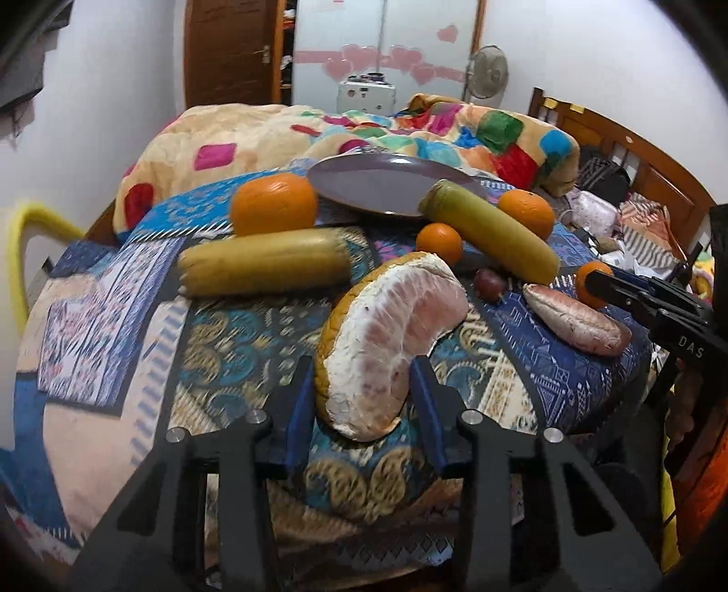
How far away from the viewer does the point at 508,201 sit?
235mm

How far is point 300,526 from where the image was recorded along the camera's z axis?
80 millimetres

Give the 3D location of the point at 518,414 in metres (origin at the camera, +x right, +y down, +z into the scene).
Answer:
(0.075, 0.059, 0.112)

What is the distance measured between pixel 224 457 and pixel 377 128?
0.83m

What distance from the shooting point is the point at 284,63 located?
1449 millimetres

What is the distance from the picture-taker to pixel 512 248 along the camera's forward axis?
17.4 cm

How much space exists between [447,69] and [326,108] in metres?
1.02

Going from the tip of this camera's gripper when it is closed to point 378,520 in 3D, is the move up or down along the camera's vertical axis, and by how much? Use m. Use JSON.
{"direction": "down", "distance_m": 0.060}

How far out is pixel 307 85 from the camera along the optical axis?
5.157 feet

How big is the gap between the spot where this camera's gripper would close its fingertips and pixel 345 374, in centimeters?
2.9

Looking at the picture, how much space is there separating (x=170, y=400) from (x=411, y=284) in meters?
0.13

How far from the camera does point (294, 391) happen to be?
89mm

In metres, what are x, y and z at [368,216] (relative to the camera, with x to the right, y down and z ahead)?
(0.003, -0.070, 0.248)

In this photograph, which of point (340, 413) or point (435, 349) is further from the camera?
point (435, 349)

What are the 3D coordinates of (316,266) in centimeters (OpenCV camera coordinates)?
(-2.7, -1.5, 15.6)

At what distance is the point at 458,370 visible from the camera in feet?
0.43

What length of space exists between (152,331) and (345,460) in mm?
136

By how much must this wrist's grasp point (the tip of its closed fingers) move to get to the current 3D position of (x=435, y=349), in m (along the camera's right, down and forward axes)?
(0.037, -0.006, 0.012)

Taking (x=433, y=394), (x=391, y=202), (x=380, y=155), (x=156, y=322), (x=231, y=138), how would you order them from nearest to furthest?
(x=433, y=394)
(x=156, y=322)
(x=391, y=202)
(x=380, y=155)
(x=231, y=138)

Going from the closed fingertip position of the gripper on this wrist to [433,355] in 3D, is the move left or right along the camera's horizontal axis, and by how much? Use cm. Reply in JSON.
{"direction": "right", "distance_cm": 3.6}

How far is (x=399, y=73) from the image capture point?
160.8 centimetres

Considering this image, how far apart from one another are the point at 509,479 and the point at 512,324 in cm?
12.6

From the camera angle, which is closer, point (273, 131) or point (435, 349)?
point (435, 349)

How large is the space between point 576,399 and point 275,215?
8.59 inches

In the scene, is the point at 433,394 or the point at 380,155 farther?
the point at 380,155

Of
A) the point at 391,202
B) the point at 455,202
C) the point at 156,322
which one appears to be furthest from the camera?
the point at 391,202

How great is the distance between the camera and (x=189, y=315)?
0.15 metres
